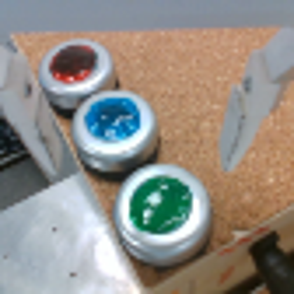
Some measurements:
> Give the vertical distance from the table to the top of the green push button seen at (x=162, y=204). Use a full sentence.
The top of the green push button seen at (x=162, y=204) is 4.1 cm above the table.
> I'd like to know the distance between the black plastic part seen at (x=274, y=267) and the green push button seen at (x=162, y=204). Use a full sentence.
Between the black plastic part seen at (x=274, y=267) and the green push button seen at (x=162, y=204), the distance is 13.6 cm.
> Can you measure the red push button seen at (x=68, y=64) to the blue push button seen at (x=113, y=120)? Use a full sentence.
Between the red push button seen at (x=68, y=64) and the blue push button seen at (x=113, y=120), the distance is 7.7 cm.
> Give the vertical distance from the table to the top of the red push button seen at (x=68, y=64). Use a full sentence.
The top of the red push button seen at (x=68, y=64) is 4.2 cm above the table.
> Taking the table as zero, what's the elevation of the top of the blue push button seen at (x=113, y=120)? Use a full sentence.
The top of the blue push button seen at (x=113, y=120) is 4.5 cm above the table.
